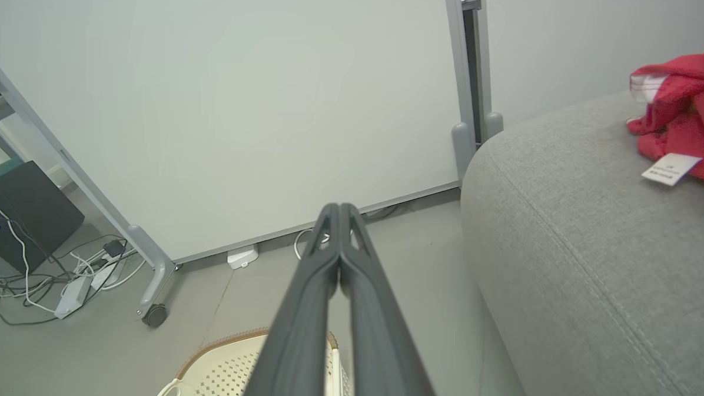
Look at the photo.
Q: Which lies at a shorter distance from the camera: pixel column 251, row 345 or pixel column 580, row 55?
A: Pixel column 251, row 345
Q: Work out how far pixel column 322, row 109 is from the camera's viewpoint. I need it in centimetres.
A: Around 66.7 cm
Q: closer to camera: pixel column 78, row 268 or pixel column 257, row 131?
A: Pixel column 257, row 131
